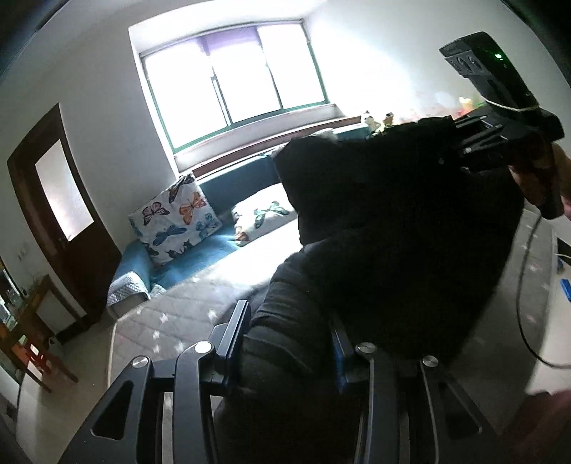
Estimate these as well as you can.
Estimate depth: the spot at (248, 205). Measure in cm. Answer in JSON.
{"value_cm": 153}
Tell me the distance from the viewpoint to the spot at (156, 284). Measure in cm. Answer in JSON.
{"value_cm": 124}
Camera distance of the spot at (137, 130) (cm)? Answer in JSON.
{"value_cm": 132}
I'd like to know how much farther the spot at (429, 114) is than the spot at (351, 389) from where the camera is. Measure in cm. Answer in JSON.
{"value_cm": 125}
What's the range from the camera to the spot at (112, 270) (cm)? Answer in JSON.
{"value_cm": 159}
What's the depth of the spot at (180, 338) in this frame (cm)? Answer in JSON.
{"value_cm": 42}
How far is the spot at (351, 389) from the spot at (429, 114) (cm)? Answer in JSON.
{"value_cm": 214}
